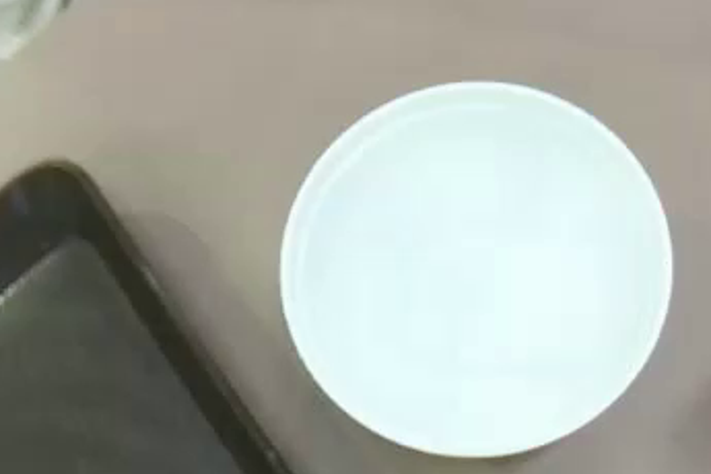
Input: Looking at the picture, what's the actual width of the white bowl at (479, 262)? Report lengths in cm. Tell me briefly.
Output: Approximately 10.9 cm.
